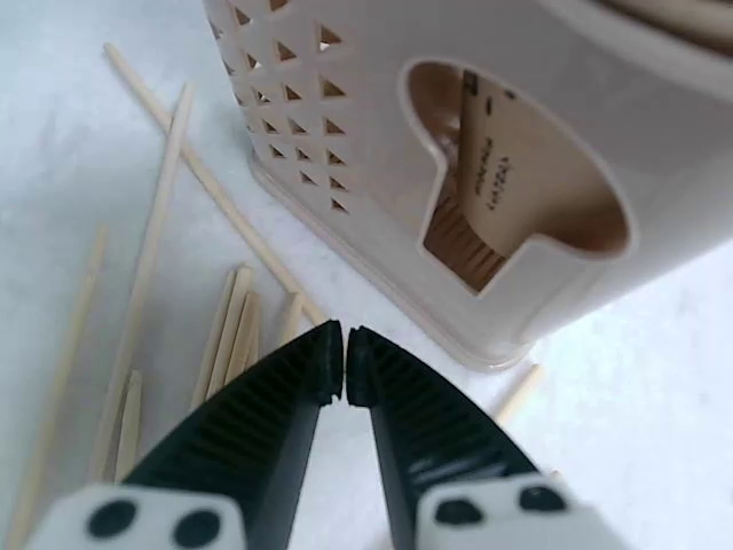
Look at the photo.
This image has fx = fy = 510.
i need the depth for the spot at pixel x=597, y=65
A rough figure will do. Around 7 centimeters
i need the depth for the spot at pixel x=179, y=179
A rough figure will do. Around 23 centimeters
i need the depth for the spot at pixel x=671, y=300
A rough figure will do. Around 22 centimeters
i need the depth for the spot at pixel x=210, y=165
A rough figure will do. Around 23 centimeters
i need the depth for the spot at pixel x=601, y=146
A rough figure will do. Around 8 centimeters
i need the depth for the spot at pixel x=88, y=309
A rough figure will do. Around 21 centimeters
